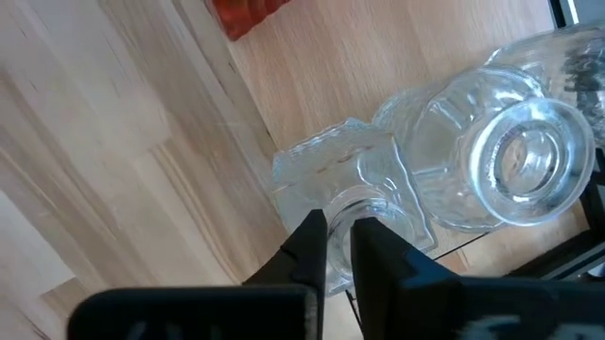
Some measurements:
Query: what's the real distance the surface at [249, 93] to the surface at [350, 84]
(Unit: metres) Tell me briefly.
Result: The real-world distance between the surface at [249, 93] and the surface at [350, 84] is approximately 0.063 m.
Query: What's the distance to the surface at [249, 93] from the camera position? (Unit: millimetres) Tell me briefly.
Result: Along the camera's viewing axis, the surface at [249, 93] is 188 mm out.
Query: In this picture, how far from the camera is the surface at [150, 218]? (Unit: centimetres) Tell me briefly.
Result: The camera sees the surface at [150, 218] at a depth of 23.9 cm.
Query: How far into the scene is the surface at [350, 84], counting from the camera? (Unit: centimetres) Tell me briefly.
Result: Along the camera's viewing axis, the surface at [350, 84] is 19.1 cm out.
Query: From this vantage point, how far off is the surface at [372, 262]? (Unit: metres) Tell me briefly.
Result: From where the picture was taken, the surface at [372, 262] is about 0.070 m away.
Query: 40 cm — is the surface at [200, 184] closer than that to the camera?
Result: Yes
